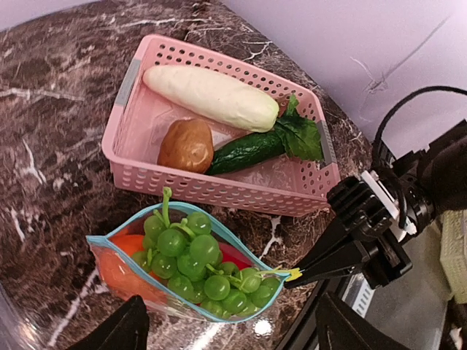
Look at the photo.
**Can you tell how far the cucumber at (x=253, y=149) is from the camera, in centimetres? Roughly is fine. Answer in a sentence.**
Measured from the camera, the cucumber at (x=253, y=149) is 34 cm away.

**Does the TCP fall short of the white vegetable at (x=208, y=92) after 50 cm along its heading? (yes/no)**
no

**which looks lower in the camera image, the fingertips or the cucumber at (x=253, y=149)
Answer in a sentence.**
In the camera image, the fingertips appear lower than the cucumber at (x=253, y=149).

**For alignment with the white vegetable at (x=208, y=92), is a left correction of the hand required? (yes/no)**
yes

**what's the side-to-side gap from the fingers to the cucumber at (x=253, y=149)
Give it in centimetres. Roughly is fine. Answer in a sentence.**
Taken left-right from the claw, the cucumber at (x=253, y=149) is located 3 cm to the right.

